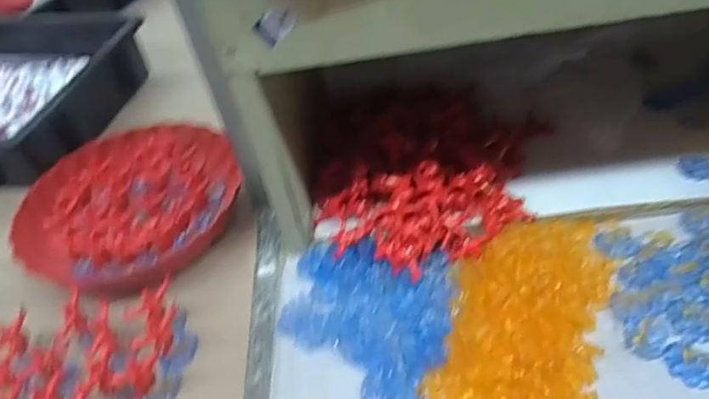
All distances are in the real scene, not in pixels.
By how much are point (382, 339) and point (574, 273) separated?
0.182 metres

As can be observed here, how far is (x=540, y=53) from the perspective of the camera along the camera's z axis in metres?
0.617

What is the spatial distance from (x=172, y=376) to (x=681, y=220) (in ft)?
1.571

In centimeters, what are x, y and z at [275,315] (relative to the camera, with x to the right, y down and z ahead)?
(-7.2, 10.6, 49.3)

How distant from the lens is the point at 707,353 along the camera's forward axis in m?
0.409

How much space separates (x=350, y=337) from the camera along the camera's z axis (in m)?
0.458

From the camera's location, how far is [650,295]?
0.448 metres

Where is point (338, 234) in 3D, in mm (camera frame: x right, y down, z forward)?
(-16, 34, 517)

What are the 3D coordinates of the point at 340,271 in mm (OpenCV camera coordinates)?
(-13, 67, 505)

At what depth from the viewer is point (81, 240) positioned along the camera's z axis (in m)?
0.545

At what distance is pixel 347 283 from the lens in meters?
0.494

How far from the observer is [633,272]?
46.7 cm

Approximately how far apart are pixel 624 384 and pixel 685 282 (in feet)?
0.384

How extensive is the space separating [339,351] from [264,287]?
0.107 metres

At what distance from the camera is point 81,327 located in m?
0.483

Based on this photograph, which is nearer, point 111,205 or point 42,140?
point 111,205

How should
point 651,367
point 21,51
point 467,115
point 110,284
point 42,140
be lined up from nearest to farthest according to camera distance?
point 651,367, point 110,284, point 467,115, point 42,140, point 21,51

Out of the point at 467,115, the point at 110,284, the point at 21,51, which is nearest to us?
the point at 110,284

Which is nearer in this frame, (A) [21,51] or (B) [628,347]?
(B) [628,347]

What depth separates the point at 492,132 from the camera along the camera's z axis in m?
0.567

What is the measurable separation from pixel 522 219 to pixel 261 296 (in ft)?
0.853

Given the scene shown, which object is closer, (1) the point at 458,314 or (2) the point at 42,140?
(1) the point at 458,314

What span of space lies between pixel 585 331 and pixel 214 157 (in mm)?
431
